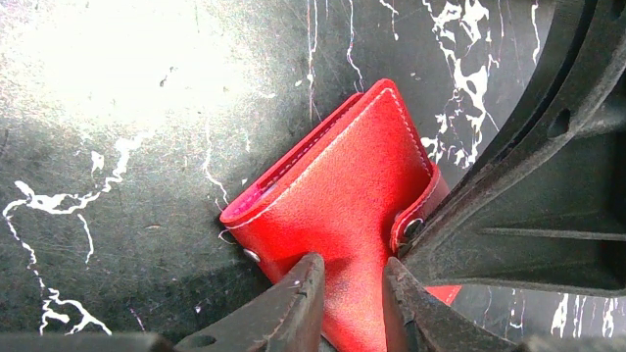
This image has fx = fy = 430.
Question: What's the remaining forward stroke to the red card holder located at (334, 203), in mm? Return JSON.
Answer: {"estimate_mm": 16}

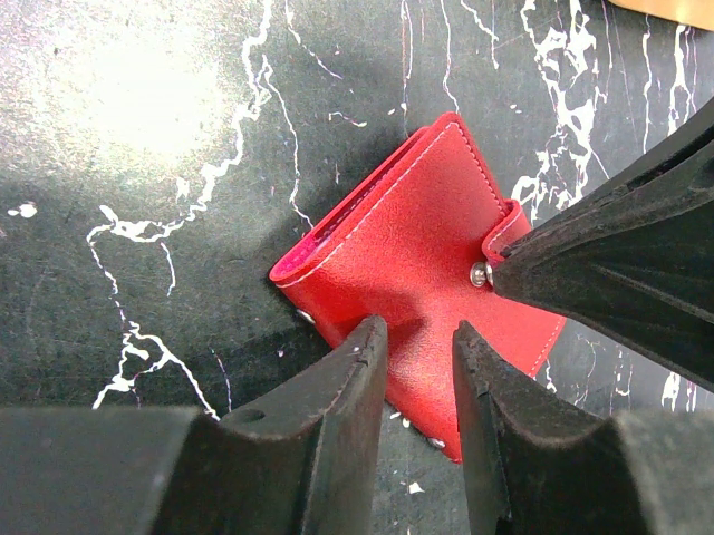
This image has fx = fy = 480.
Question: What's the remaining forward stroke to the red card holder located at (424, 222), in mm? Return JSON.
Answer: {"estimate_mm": 27}

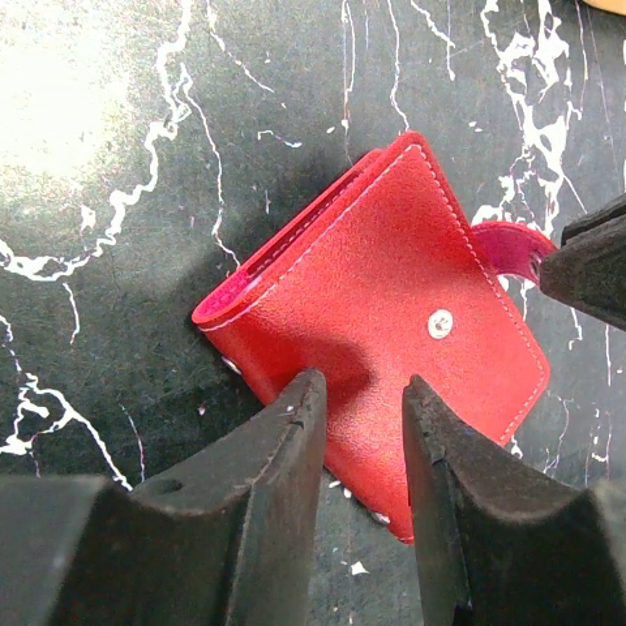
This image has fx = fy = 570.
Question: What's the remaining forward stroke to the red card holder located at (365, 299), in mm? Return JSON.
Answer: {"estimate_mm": 20}

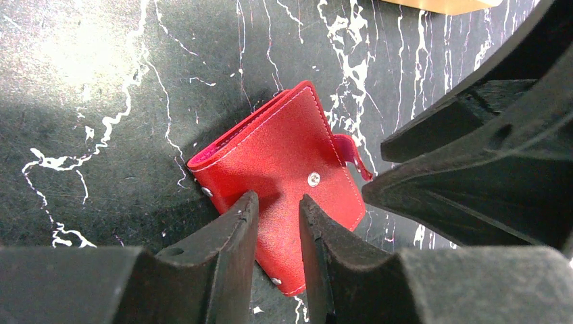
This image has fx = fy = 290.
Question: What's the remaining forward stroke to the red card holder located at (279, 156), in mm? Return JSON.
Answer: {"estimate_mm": 20}

